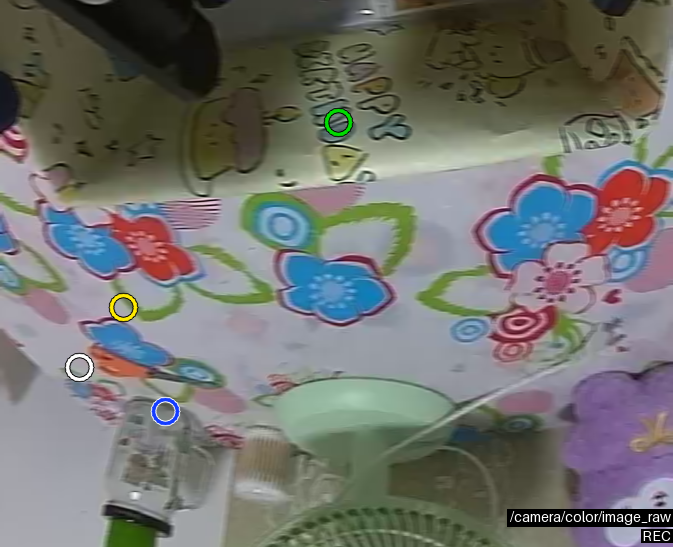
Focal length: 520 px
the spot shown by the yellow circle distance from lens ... 15.5 inches
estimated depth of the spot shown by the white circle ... 19.8 inches
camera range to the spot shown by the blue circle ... 20.6 inches
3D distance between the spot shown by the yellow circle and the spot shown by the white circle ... 6.7 inches
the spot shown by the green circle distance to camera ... 5.9 inches
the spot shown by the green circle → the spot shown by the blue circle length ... 18.1 inches
